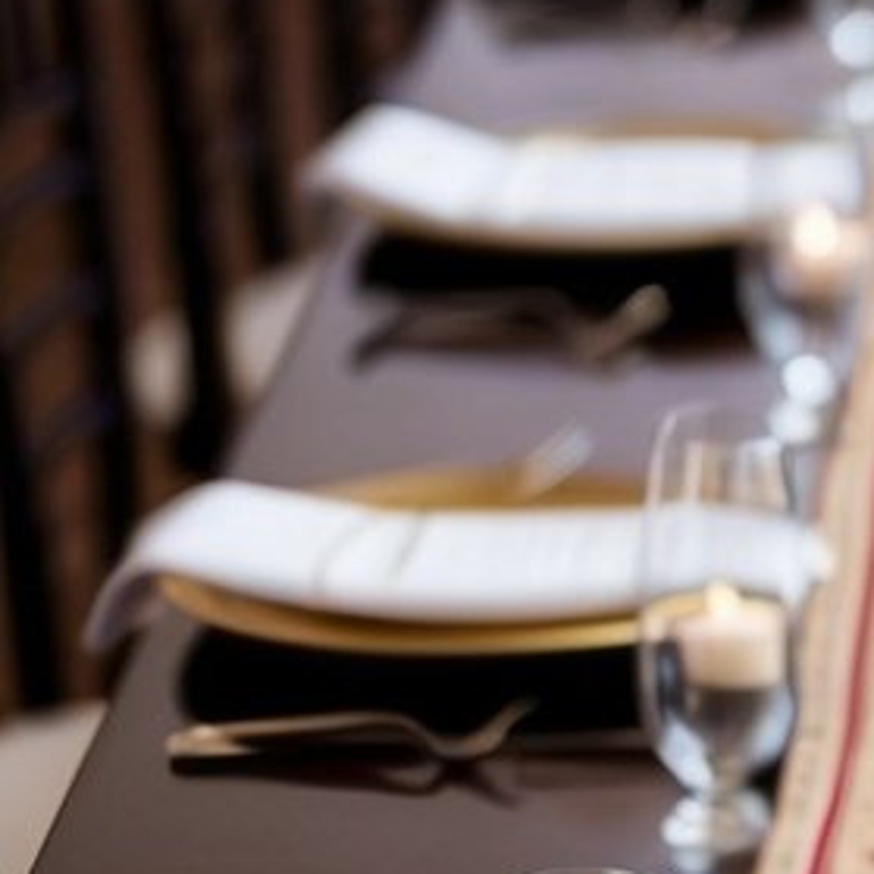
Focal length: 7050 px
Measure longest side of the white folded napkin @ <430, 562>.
About 0.31 meters.
